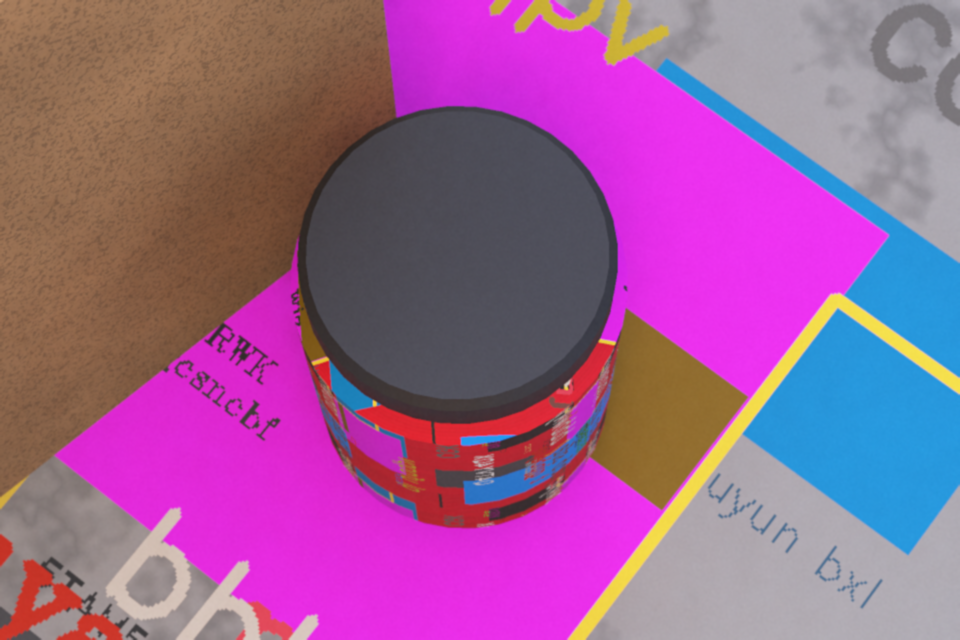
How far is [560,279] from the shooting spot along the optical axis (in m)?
0.48

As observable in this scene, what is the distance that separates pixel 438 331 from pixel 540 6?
0.17 metres

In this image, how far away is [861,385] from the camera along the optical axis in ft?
1.93

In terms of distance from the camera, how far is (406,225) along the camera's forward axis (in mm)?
481

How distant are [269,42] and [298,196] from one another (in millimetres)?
91

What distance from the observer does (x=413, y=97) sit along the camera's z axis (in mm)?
613

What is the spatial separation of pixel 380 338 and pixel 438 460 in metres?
0.04

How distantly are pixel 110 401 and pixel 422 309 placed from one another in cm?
13.7

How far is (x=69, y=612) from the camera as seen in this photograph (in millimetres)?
574

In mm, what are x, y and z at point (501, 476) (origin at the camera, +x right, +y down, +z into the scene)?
(5, 36, 522)

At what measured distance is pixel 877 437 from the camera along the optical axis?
58.5cm

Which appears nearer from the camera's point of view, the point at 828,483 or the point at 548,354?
the point at 548,354

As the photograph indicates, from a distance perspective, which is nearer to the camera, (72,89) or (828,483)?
(72,89)

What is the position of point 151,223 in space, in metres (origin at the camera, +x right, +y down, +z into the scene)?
(-0.072, -0.021, 0.506)

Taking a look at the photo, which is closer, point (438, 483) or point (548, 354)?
point (548, 354)

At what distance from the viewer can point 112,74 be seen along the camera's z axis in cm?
43.3

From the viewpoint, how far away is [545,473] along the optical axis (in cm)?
53.9
